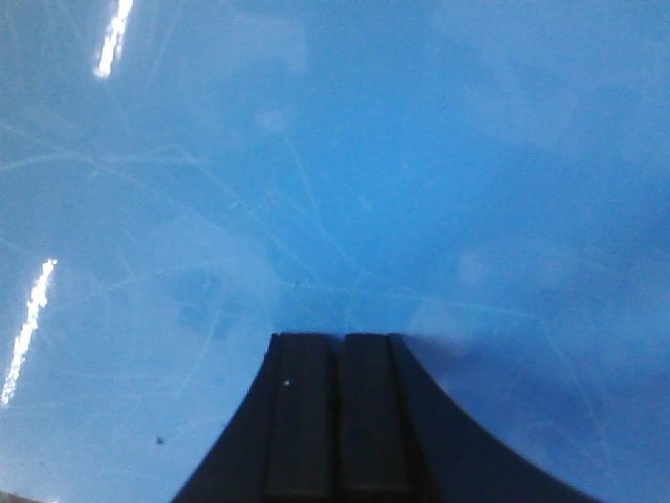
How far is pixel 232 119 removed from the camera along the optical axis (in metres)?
0.108

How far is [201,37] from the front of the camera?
10.3 centimetres

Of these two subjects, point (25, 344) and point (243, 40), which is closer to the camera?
point (243, 40)

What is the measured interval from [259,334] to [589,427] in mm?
81

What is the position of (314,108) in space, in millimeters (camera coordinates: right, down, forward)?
(-4, -26, 106)

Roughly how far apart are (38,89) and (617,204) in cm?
12.0

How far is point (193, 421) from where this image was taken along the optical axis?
130mm

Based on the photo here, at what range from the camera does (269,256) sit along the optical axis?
0.117 metres

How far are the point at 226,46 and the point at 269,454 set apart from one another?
76 mm

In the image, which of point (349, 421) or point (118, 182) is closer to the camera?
point (349, 421)

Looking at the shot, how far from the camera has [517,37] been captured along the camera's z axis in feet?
0.325

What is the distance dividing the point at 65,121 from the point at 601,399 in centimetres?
13.3

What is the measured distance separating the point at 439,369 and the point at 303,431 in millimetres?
49

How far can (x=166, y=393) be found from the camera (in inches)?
5.02

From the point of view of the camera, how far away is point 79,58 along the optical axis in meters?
0.104

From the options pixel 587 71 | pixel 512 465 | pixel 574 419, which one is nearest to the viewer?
pixel 512 465

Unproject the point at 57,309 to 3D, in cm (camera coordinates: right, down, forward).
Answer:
(-6.5, 1.8, 12.3)

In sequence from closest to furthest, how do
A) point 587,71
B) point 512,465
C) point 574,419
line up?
point 512,465 → point 587,71 → point 574,419

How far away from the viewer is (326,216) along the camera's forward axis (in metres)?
0.112

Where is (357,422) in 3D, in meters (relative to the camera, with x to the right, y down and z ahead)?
(0.004, 0.031, 0.084)

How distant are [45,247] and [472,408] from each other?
0.346 feet

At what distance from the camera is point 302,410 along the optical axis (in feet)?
0.282

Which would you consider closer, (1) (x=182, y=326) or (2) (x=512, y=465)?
(2) (x=512, y=465)
